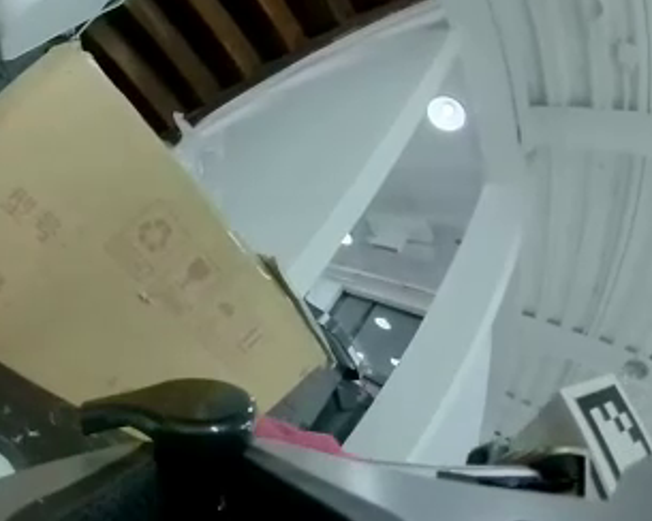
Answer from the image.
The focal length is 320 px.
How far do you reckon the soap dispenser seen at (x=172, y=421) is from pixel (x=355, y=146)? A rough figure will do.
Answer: Approx. 104 cm.
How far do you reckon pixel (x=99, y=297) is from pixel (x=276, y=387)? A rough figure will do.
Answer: Approx. 30 cm.
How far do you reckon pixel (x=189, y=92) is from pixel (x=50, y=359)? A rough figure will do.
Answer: Approx. 184 cm.
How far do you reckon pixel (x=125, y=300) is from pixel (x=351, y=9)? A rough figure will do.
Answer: Approx. 181 cm.
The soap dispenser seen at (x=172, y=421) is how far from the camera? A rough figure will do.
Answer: Approx. 8 cm.
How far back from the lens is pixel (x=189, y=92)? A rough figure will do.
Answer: Approx. 164 cm.
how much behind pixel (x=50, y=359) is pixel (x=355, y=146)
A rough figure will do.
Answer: Approx. 80 cm.
